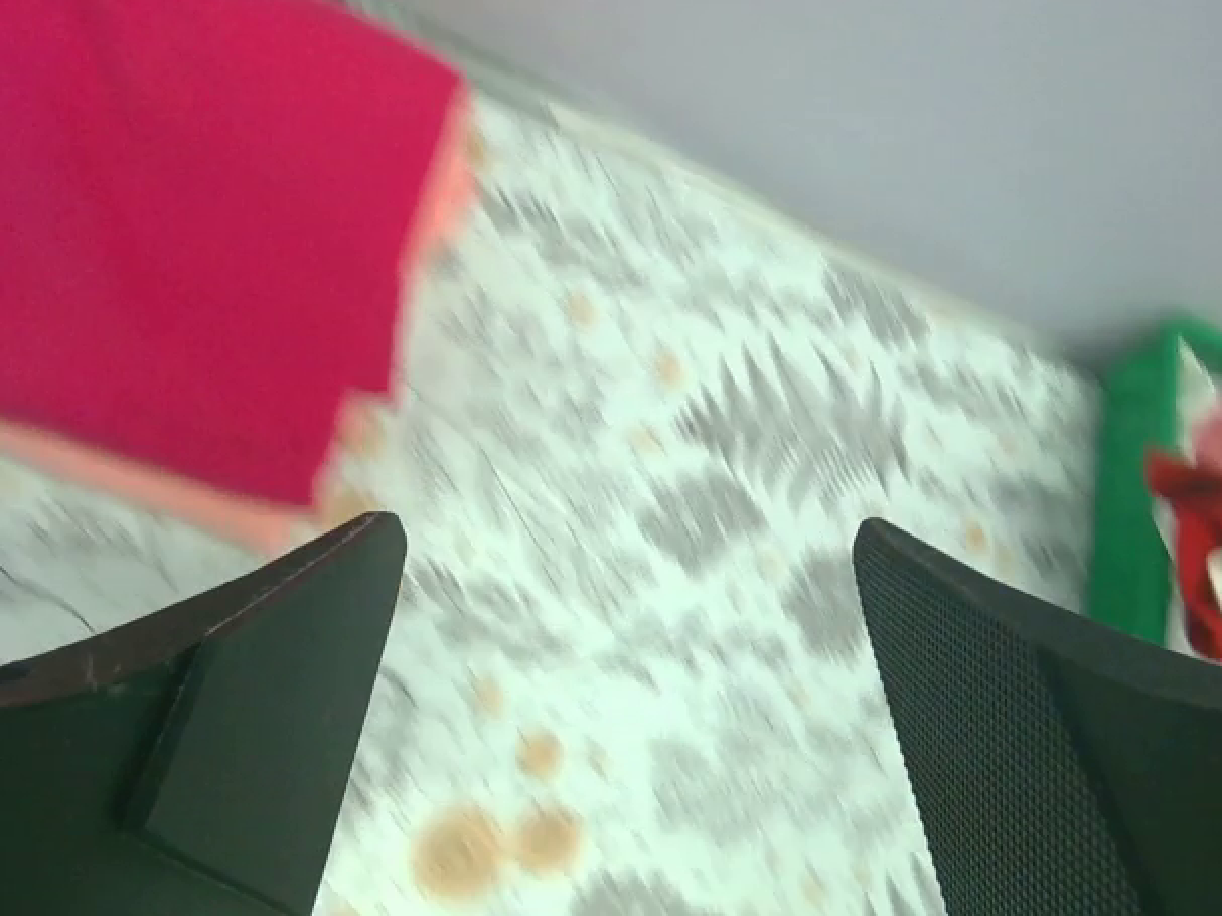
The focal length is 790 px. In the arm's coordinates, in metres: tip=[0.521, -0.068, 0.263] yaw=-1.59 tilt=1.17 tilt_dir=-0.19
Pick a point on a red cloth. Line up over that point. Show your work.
Red cloth: pixel (216, 160)
Where the gripper would land: (429, 599)
Gap right in the image ≈ -0.112 m
Gap up in the image ≈ 0.185 m
Image right, in the arm's axes = (cos(yaw), sin(yaw)) = (cos(-1.59), sin(-1.59)) = (-0.019, -1.000)
Image up, in the arm's axes = (-sin(yaw), cos(yaw)) = (1.000, -0.019)
Move = gap right × image right + gap up × image up = -0.112 × (-0.019, -1.000) + 0.185 × (1.000, -0.019) = (0.187, 0.108) m
Target = tip + move = (0.521, -0.068) + (0.187, 0.108) = (0.708, 0.040) m
Distance to move = √(0.187² + 0.108²) = 0.216 m
Lined up already (within 0.02 m)? 0.216 ≥ 0.02, so no
